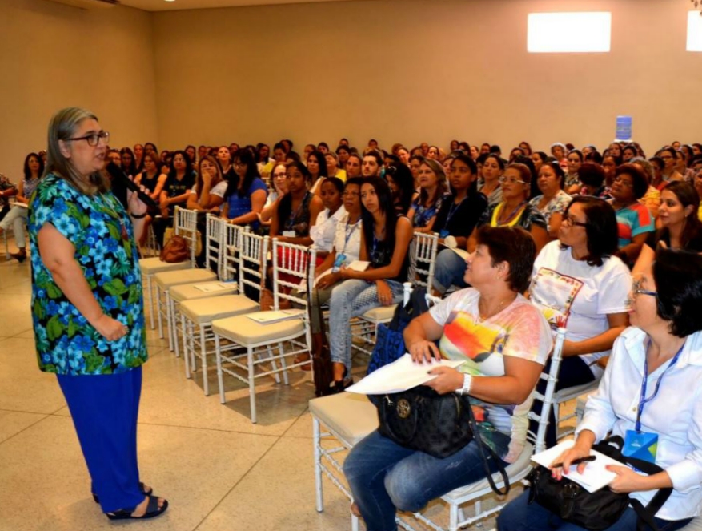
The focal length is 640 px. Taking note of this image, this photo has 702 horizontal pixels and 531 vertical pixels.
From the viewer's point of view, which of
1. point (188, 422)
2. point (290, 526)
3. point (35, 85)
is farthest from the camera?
point (35, 85)

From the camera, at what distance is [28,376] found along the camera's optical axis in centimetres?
417

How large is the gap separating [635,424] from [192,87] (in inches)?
534

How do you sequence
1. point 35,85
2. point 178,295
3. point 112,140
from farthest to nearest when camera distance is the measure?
point 112,140, point 35,85, point 178,295

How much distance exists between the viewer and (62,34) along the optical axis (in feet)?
37.3

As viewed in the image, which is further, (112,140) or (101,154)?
(112,140)

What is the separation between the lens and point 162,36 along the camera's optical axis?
1384cm

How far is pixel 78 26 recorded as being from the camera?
1178 cm

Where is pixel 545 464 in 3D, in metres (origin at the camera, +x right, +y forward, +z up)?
(0.51, 1.68, -0.52)

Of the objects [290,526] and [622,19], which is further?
[622,19]

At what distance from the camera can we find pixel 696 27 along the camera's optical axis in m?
11.6

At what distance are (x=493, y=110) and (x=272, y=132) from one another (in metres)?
4.56

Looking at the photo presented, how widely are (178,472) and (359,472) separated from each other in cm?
123

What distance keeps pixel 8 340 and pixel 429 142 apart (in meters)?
9.45

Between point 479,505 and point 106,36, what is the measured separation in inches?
495

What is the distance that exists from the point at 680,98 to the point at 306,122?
710cm

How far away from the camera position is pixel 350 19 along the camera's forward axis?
12611 mm

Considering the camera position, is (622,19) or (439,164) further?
(622,19)

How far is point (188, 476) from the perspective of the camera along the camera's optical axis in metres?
2.90

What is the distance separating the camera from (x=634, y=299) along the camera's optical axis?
1.73 metres

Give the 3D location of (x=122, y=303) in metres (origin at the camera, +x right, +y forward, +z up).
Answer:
(-0.85, 2.37, -0.14)

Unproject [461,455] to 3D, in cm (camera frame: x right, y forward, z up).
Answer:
(34, 199, -59)

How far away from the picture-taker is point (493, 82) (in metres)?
12.3
